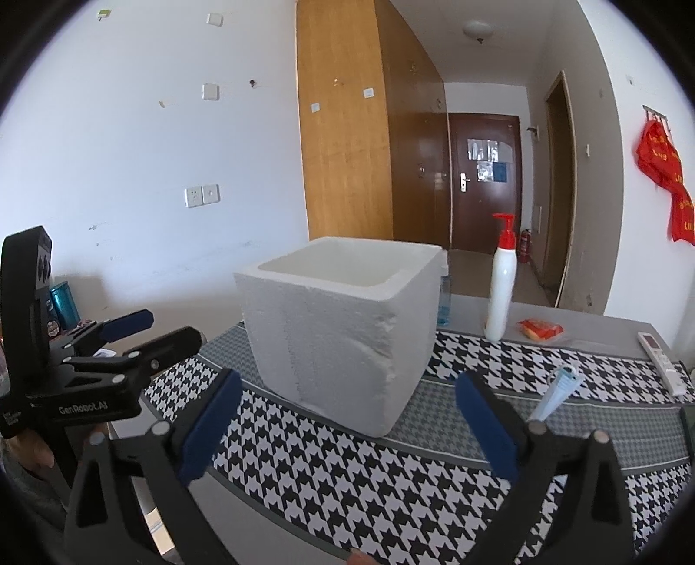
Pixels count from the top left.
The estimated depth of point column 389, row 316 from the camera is 0.189 m.
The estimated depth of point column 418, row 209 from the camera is 1.922 m.
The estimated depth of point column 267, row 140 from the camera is 1.261 m.
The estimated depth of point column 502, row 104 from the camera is 2.477 m.
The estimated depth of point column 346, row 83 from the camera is 1.199 m.
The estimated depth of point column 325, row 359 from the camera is 0.235 m.
